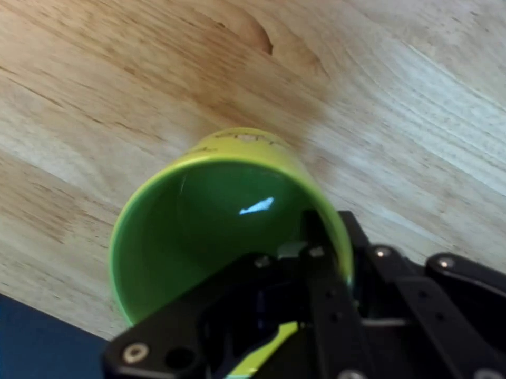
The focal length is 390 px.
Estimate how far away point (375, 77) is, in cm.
26.1
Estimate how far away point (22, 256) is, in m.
0.311
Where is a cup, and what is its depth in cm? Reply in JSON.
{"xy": [215, 200], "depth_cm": 22.1}
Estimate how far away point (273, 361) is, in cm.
8.5
